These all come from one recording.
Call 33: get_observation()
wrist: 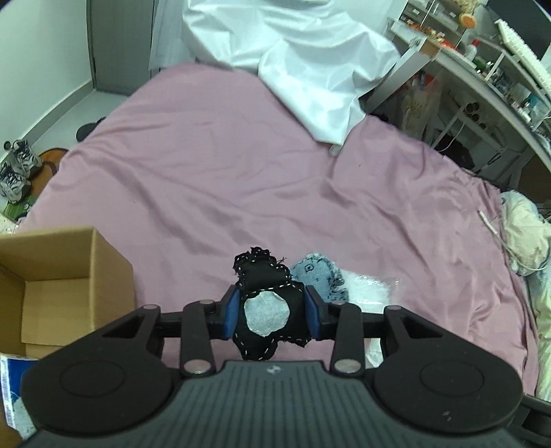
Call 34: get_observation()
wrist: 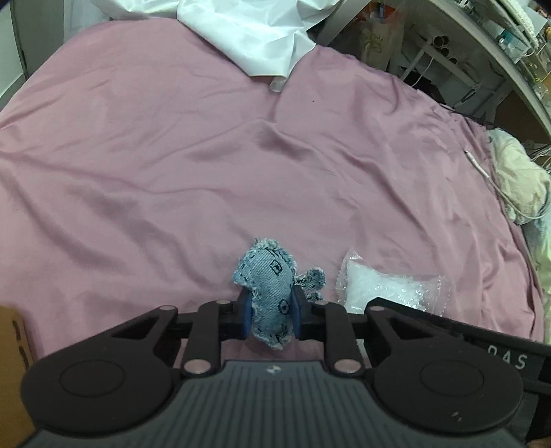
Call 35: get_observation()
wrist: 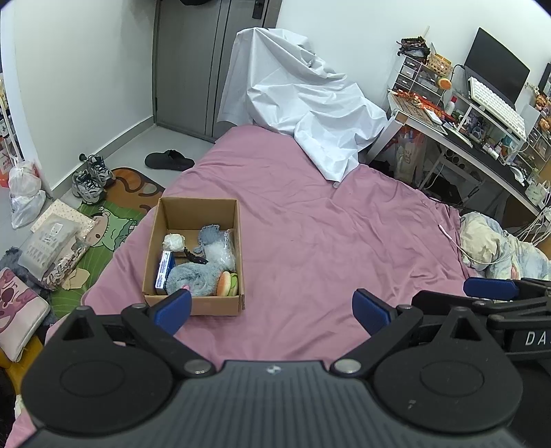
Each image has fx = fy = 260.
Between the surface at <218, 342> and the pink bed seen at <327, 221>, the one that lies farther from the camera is the pink bed seen at <327, 221>.
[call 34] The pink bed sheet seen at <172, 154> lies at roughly twenty centimetres from the camera.
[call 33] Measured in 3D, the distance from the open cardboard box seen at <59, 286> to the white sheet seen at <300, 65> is sixty-two centimetres.
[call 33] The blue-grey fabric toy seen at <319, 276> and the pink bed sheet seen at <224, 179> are seventeen centimetres apart.
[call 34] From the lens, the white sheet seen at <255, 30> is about thirty-two centimetres away.
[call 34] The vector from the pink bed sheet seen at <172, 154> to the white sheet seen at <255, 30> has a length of twenty-nine centimetres.
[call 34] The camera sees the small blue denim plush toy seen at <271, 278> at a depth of fourteen centimetres.
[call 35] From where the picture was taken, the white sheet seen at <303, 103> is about ninety-one centimetres away.
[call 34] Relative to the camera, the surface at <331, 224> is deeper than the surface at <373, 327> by twelve centimetres.
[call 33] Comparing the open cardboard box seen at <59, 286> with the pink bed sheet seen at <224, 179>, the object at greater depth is the pink bed sheet.
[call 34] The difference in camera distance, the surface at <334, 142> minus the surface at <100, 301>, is eleven centimetres.
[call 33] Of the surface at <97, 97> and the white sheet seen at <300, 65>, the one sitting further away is the surface at <97, 97>.
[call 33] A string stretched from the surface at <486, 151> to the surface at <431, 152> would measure sixty-five centimetres.
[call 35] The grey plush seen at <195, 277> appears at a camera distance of forty centimetres.
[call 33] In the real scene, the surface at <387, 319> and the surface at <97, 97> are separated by one hundred sixty-one centimetres, point to point.
